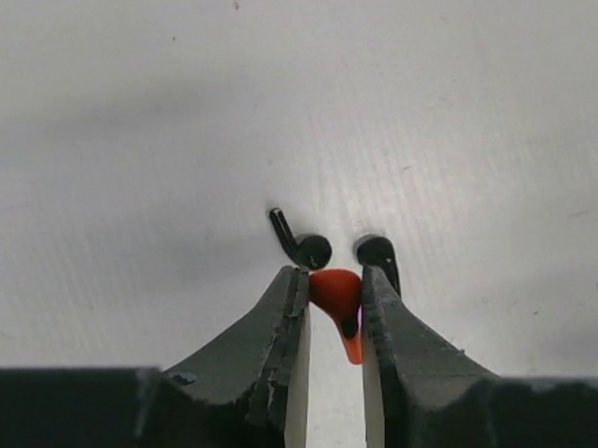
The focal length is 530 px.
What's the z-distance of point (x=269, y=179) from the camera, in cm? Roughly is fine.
About 23 centimeters.
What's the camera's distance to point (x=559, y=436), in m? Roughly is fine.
Approximately 0.03 meters.
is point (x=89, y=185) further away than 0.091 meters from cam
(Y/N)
Y
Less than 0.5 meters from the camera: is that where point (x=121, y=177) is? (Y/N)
Y
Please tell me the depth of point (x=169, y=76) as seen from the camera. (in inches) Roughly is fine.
Roughly 9 inches from the viewpoint.
